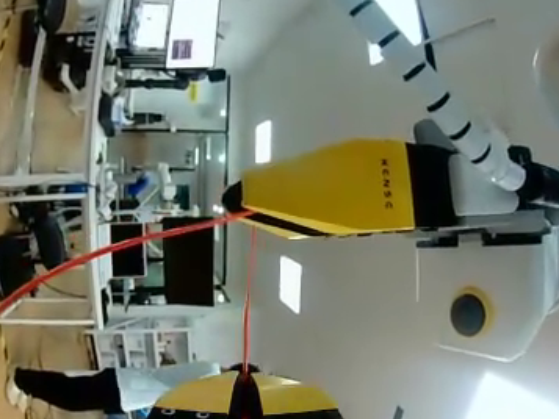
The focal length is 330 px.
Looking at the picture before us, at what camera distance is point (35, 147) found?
224.1 cm

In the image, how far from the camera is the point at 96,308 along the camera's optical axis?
1.55 metres

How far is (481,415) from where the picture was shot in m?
1.27

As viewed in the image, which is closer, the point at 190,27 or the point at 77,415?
the point at 190,27

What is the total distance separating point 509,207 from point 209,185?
5.85m

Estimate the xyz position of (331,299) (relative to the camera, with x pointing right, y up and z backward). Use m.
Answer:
(0.495, -0.835, -2.998)

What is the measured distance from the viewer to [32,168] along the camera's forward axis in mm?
2187

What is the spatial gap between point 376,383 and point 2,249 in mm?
2593

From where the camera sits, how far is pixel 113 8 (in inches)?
60.07

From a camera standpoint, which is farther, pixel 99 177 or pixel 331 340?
pixel 331 340

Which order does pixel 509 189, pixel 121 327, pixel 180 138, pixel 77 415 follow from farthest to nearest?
pixel 180 138 → pixel 121 327 → pixel 77 415 → pixel 509 189

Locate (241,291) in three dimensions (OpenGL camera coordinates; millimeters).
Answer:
(-635, -1407, -5519)

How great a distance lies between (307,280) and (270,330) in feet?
4.58

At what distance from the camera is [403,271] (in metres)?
2.12

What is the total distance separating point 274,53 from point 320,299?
3.48 m

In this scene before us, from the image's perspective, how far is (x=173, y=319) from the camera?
446.4 centimetres

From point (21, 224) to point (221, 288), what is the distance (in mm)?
4521

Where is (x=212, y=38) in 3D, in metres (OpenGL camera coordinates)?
(-0.445, 1.221, -2.080)

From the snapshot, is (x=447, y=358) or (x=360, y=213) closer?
(x=360, y=213)

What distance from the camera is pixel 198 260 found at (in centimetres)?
212.6

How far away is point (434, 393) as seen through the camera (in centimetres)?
167.0

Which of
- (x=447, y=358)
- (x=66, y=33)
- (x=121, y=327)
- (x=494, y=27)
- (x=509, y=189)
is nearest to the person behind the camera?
(x=509, y=189)

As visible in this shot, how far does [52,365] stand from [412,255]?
10.307 ft
